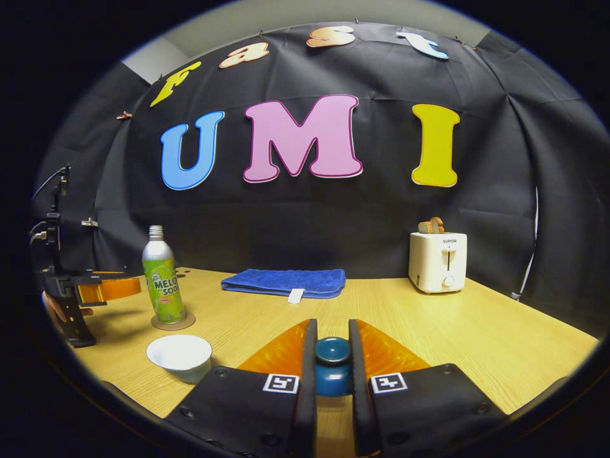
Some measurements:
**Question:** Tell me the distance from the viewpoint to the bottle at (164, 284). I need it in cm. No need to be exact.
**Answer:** 30 cm.

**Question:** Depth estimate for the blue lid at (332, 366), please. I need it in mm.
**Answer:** 87 mm.

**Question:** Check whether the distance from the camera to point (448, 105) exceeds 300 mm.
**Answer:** Yep.

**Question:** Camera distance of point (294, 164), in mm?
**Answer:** 633 mm.

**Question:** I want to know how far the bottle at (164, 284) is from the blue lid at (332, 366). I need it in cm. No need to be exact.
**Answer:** 34 cm.

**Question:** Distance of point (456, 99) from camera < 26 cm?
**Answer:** Nope.

